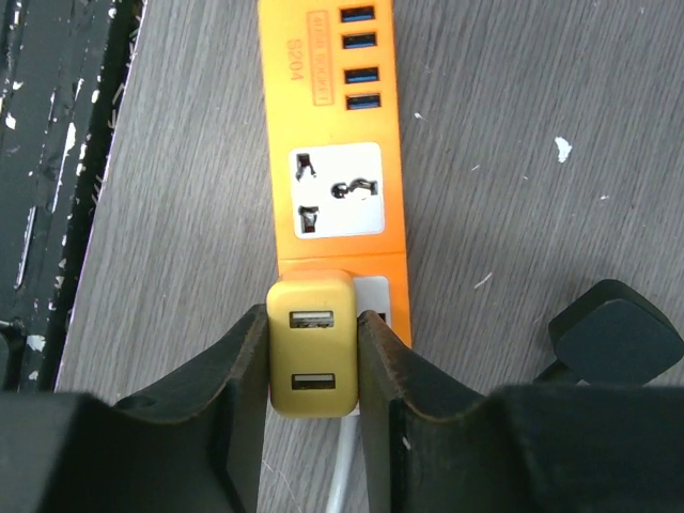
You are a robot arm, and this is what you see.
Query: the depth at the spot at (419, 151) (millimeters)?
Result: 200
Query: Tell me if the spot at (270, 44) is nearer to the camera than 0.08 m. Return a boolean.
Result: False
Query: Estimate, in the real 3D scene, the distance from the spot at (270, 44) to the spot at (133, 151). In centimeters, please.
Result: 8.1
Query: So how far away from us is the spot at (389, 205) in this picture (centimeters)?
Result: 17.2
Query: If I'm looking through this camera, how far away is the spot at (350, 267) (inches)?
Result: 6.8
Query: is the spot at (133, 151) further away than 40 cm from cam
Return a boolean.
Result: False
